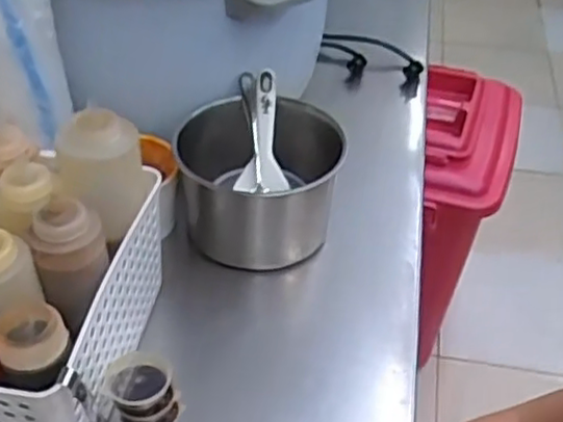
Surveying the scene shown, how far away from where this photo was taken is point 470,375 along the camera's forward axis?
176.0cm

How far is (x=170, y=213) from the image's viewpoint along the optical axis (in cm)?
77.1

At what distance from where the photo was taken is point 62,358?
487 mm

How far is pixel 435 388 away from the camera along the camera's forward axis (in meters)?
1.739

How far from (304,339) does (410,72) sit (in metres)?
0.537

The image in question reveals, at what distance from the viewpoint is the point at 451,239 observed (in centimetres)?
138.3

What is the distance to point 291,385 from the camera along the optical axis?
0.655 meters

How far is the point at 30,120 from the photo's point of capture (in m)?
0.630

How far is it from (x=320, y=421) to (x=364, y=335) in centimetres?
12.1

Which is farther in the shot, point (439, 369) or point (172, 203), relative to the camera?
point (439, 369)

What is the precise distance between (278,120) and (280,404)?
33.5 cm

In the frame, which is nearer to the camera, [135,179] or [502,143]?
[135,179]

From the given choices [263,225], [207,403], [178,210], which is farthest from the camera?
[178,210]

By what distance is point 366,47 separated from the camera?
1.107 meters

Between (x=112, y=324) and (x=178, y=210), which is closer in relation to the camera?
(x=112, y=324)

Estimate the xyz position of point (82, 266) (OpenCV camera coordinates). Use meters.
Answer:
(-0.150, 0.042, 0.532)

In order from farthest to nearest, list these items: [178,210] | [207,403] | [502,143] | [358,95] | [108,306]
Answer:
[502,143], [358,95], [178,210], [207,403], [108,306]

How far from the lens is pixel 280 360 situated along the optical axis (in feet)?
2.221

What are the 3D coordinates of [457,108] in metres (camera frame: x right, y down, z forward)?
(0.364, -0.211, 1.530)

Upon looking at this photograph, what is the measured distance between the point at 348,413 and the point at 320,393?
0.033 meters

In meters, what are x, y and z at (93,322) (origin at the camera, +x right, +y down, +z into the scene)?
(-0.143, 0.085, 0.532)

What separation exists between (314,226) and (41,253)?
31.2cm

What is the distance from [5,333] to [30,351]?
0.080 ft
